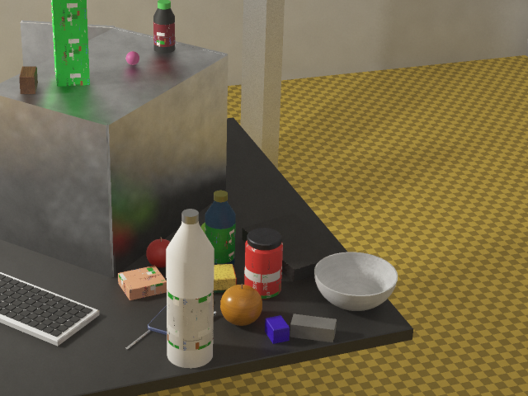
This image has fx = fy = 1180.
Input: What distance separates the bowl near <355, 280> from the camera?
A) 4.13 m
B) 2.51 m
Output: B)
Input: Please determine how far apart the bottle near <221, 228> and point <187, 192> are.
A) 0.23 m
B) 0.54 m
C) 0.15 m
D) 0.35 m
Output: A)
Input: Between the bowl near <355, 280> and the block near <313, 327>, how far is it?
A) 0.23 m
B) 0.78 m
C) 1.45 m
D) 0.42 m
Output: A)
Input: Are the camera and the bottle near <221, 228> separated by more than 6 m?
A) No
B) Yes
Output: A)
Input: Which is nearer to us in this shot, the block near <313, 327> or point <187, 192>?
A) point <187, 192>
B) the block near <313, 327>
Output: B)
